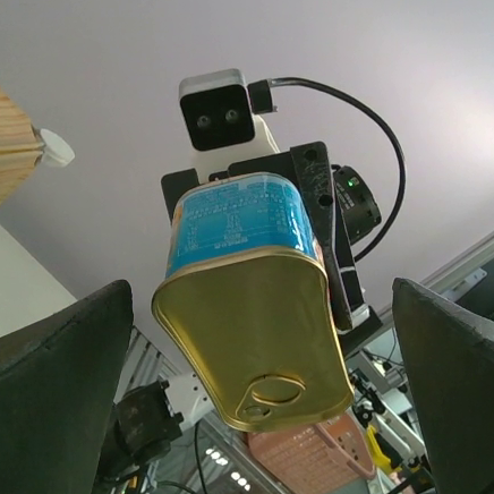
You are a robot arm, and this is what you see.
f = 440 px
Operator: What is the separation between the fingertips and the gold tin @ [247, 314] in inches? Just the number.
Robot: 0.5
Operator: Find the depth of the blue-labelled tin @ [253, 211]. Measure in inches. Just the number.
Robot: 5.7
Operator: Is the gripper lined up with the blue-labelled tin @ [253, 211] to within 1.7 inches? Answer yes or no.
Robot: Yes
